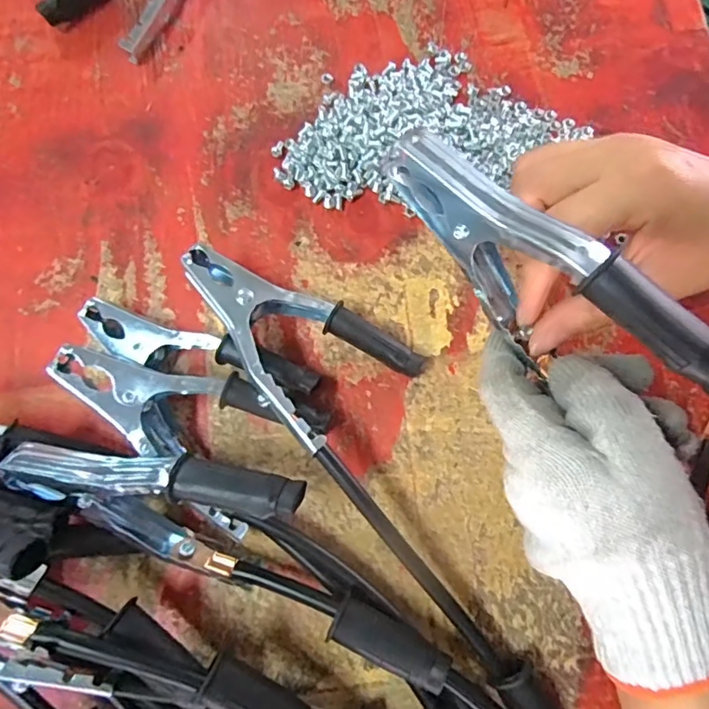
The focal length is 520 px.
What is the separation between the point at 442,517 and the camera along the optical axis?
0.30 metres

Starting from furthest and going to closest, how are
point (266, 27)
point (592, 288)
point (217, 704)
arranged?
point (266, 27) → point (217, 704) → point (592, 288)

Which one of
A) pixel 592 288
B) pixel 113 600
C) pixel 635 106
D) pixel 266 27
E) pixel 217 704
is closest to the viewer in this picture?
pixel 592 288

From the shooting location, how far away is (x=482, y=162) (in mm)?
328

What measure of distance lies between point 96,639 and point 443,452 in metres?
0.19

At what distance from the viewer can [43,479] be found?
0.27 metres

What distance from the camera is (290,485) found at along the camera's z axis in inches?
10.10

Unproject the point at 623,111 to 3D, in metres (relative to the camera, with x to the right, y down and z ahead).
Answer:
(0.186, -0.167, 0.339)

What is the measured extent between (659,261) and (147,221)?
0.31 metres

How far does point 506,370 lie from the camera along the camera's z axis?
225 mm

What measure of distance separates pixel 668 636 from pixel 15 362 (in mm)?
373

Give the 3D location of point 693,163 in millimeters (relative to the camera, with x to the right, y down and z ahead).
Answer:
(132, -74, 191)

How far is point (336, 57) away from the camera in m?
0.37

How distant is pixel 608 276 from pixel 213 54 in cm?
34.0

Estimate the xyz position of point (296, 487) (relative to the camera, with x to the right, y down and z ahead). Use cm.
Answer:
(-2.7, 6.3, 25.7)

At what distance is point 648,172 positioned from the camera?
0.18 meters

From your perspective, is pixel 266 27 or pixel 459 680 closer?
pixel 459 680

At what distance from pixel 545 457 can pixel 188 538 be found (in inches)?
7.87

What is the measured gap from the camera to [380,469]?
307 millimetres

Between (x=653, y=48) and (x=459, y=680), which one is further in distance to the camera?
(x=653, y=48)

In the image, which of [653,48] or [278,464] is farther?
[653,48]

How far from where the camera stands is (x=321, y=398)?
317 millimetres

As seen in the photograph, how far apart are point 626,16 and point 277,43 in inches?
10.01
